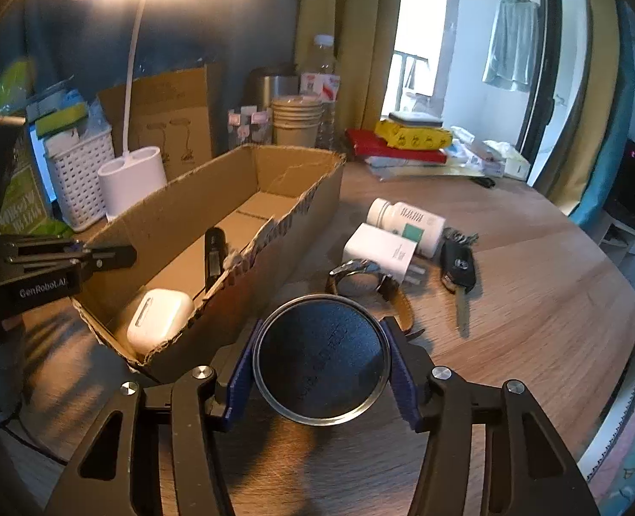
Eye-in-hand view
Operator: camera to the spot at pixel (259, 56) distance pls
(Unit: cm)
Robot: Its depth is about 33.4 cm.
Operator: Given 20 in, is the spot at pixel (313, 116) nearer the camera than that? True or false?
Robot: True
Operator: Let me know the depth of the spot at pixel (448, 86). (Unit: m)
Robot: The camera is 1.710 m from the spot at pixel (448, 86).
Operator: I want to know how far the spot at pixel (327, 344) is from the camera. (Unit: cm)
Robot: 10.1 cm, roughly.
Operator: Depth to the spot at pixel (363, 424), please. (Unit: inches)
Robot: That's 5.3 in.
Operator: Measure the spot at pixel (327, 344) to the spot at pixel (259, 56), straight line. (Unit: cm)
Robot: 44.5 cm or so.
